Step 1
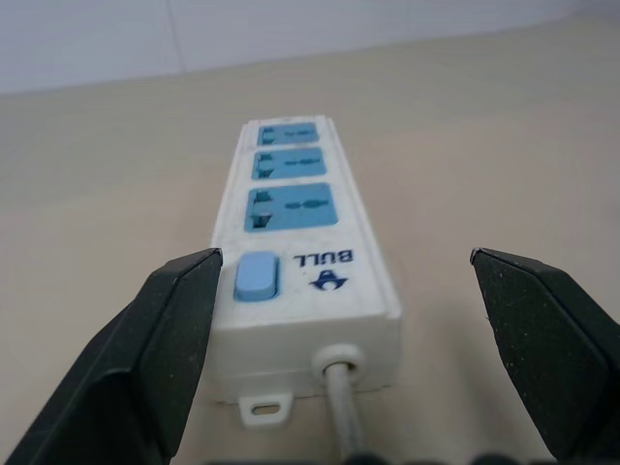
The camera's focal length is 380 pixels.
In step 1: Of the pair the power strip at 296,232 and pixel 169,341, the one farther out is the power strip at 296,232.
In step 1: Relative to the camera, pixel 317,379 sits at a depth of 10.9 cm.
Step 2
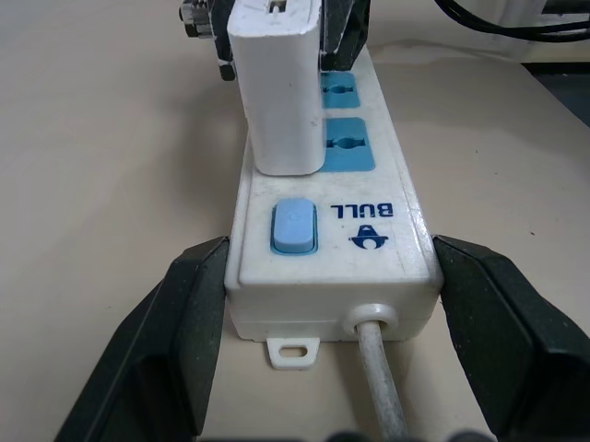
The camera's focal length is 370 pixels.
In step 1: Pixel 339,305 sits 10.1 cm from the camera.
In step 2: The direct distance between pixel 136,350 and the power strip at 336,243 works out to 5.7 cm.
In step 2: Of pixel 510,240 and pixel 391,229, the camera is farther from pixel 510,240.
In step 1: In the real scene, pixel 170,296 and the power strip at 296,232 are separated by 6.7 cm, point to point.
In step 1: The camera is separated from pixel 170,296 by 7.0 cm.
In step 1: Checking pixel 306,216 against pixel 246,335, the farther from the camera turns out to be pixel 306,216.
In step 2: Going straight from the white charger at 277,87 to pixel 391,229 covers 5.0 cm.
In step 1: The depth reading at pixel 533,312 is 7.6 cm.
